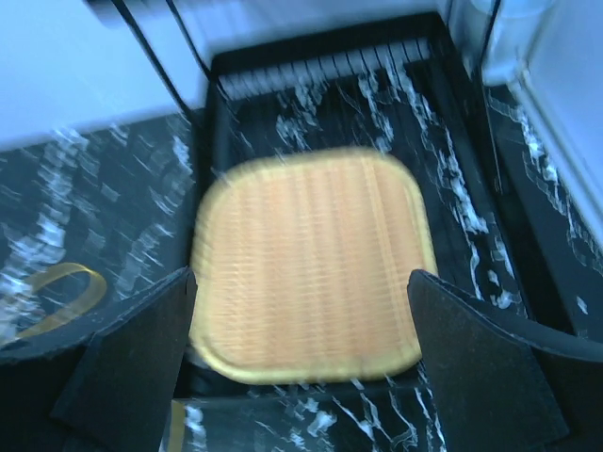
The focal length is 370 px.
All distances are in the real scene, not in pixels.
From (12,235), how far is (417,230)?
0.49 metres

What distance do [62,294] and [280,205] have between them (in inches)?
10.75

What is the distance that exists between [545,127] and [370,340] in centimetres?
32.8

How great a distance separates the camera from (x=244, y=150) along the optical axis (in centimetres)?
46.6

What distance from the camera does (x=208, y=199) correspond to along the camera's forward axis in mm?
364

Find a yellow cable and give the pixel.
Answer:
(92, 290)

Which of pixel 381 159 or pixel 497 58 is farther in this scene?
pixel 497 58

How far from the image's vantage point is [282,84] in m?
0.51

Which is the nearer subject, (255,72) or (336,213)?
(336,213)

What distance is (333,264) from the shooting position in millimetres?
318

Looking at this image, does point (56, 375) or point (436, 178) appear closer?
point (56, 375)

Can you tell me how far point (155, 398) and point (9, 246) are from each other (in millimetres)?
480

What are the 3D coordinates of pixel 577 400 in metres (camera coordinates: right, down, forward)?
(0.043, 0.027, 0.058)

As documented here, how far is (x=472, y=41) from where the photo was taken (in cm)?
40.4

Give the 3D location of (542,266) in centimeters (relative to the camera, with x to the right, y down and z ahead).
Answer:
(19.1, 2.9, 29.5)

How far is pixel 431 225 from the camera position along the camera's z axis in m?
0.37

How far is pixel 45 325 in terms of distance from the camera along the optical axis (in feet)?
1.29

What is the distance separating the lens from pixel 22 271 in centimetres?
43.6
